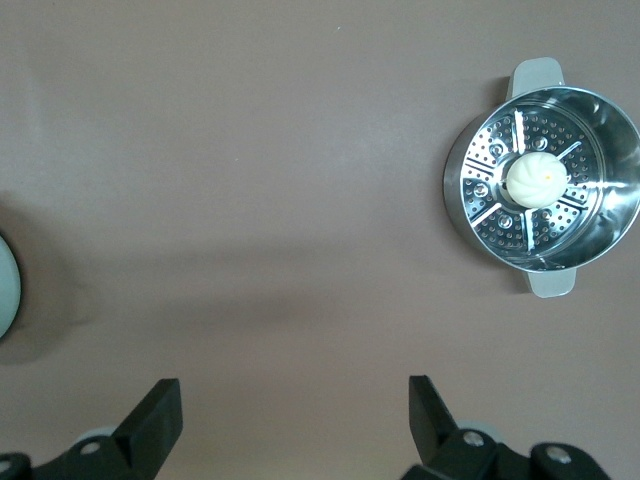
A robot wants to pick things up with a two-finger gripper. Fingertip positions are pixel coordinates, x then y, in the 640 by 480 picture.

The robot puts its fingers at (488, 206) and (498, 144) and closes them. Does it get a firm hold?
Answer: No

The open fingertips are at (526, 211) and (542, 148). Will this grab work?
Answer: Yes

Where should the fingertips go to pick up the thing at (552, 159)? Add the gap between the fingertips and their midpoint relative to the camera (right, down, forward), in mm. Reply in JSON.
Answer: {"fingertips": [[533, 212], [534, 147]], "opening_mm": 90, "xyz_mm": [298, -86, 542]}

